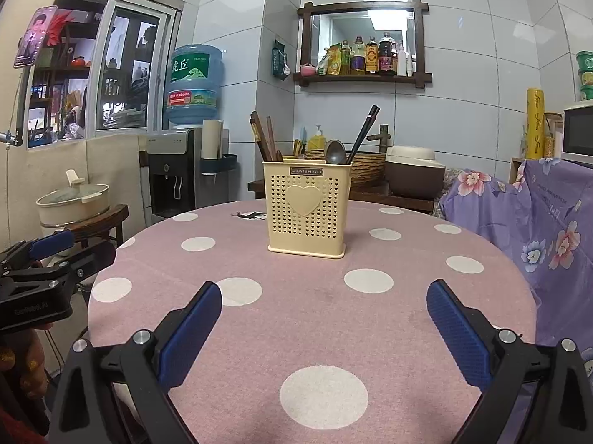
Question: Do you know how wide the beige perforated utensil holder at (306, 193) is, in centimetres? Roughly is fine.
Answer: Somewhere near 13 cm.

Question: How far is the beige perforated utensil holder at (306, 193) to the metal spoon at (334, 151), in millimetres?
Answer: Looks like 87 mm.

